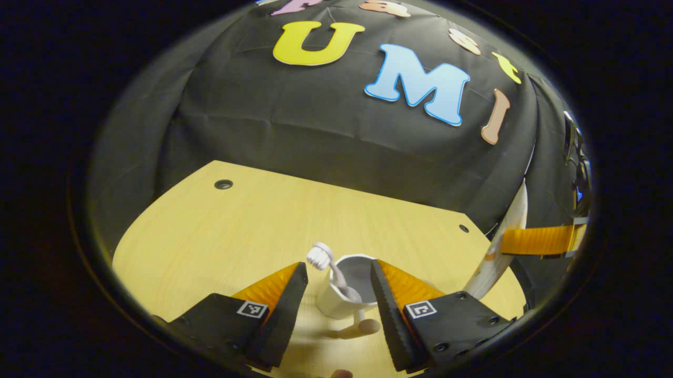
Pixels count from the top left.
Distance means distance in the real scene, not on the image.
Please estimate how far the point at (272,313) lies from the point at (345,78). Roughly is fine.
Somewhere around 27 in.

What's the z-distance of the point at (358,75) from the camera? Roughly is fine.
It's 18 in away.

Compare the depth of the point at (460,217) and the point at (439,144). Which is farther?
The point at (460,217) is further.

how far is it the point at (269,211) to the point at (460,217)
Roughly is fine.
Looks like 33 in.

